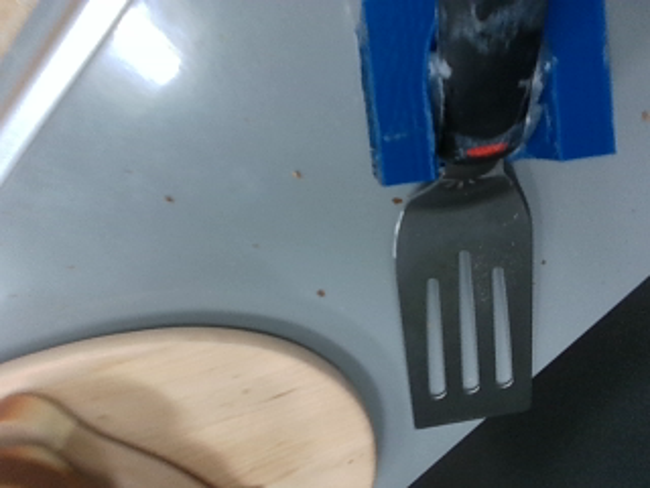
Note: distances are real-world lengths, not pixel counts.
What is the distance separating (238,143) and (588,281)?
4.68 inches

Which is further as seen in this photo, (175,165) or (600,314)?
(600,314)

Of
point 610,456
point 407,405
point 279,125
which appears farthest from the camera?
point 610,456

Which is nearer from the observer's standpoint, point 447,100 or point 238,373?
point 447,100

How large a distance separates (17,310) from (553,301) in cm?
17.0

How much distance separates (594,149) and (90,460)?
6.19 inches

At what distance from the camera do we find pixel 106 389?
187mm

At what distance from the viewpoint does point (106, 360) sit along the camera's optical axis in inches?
7.24

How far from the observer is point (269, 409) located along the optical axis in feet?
0.641

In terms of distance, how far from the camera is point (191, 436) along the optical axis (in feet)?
0.646

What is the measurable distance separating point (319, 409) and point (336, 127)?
3.47 inches

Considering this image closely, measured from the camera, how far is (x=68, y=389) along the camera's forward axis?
0.186 metres

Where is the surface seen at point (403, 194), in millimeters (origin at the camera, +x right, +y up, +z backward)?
(21, 14, -186)

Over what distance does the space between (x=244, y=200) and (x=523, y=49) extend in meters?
0.092

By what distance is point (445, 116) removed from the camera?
13.5cm

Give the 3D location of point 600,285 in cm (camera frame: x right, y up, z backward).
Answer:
(8.6, -1.4, -20.3)

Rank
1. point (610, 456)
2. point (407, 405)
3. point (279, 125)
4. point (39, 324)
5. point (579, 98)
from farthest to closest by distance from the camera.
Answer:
point (610, 456) > point (407, 405) > point (39, 324) > point (279, 125) > point (579, 98)

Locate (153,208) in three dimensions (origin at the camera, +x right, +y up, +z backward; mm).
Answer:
(-54, 10, -184)

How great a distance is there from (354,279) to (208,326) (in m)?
0.049

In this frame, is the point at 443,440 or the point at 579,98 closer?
the point at 579,98

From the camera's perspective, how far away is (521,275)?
19.6 centimetres

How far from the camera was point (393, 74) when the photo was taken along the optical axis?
12.7 centimetres

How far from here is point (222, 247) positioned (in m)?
0.190
